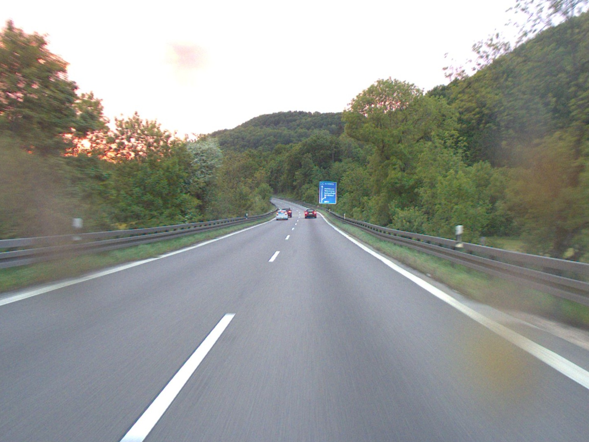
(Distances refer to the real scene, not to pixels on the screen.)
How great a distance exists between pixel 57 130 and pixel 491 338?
25.2 meters

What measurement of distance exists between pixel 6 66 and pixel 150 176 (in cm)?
2509

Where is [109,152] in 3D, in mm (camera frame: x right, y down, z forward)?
(-15046, -5334, 54605)

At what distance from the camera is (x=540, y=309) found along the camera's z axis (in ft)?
39.7

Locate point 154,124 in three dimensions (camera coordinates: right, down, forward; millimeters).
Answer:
(-11815, -7777, 56570)

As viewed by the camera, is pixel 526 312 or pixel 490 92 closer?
pixel 526 312

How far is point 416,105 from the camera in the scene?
78362mm

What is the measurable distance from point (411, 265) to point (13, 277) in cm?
1198

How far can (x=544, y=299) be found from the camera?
12.3m

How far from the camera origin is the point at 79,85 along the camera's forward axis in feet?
104

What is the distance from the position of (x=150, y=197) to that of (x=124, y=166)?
20.2 feet

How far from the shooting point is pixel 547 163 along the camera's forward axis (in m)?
34.1

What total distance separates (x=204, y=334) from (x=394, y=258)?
1623cm

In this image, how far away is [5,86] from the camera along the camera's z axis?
27.9m

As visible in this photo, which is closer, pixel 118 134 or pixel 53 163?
pixel 53 163

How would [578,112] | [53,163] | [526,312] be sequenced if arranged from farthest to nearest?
[578,112]
[53,163]
[526,312]

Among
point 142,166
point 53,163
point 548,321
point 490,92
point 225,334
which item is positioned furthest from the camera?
point 142,166

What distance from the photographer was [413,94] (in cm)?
7806

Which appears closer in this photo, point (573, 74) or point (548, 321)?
point (548, 321)

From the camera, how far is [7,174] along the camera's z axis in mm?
19877

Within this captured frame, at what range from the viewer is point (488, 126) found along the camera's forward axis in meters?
37.9

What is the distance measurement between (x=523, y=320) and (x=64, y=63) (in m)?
24.1

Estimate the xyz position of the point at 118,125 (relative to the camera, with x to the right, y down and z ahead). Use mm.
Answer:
(-14601, -7569, 55600)
